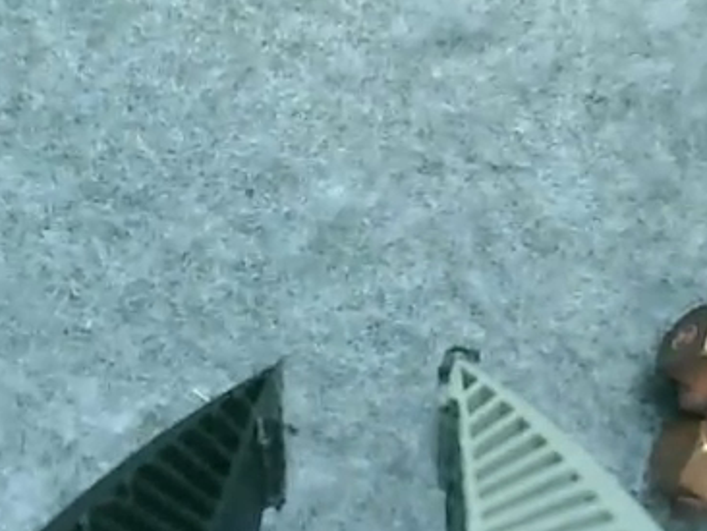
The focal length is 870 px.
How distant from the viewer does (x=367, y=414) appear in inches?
6.39

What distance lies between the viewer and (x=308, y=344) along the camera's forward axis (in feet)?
0.532

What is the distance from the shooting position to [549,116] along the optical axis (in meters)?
0.160

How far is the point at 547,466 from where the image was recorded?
0.104m

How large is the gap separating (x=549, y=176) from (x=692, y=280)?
1.26 inches

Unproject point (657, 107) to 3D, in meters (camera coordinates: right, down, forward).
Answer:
(0.055, -0.029, 0.159)

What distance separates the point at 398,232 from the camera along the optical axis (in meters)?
0.161

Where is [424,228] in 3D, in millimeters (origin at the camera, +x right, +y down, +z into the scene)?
(13, -7, 161)

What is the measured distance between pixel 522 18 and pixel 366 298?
0.192ft

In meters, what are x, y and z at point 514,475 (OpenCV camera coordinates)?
(0.019, 0.025, 0.103)

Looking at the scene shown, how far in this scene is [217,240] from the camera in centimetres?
16.2

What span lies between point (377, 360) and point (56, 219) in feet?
0.217

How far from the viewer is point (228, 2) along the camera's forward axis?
16.1cm

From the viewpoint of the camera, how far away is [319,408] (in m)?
0.162

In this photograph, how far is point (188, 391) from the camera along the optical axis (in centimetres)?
16.3

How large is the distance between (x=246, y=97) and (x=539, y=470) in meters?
0.091

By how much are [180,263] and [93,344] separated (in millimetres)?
23
